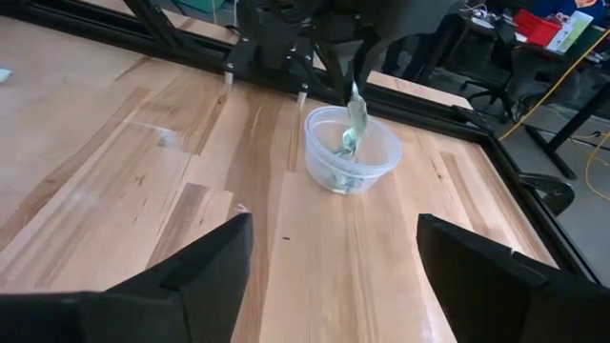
The camera depth at the surface at (50,275) is twenty centimetres.
As for the surface at (564,93) and the bin at pixel (382,156), the farther away is the surface at (564,93).
Between the surface at (227,48) and the surface at (262,131), the more distant from the lens is the surface at (227,48).
The vector from the surface at (540,162) to the bin at pixel (382,156) has a length of two hundred eighty-one centimetres.
Between the surface at (494,178) and the surface at (592,278), the lens is nearest to the surface at (592,278).
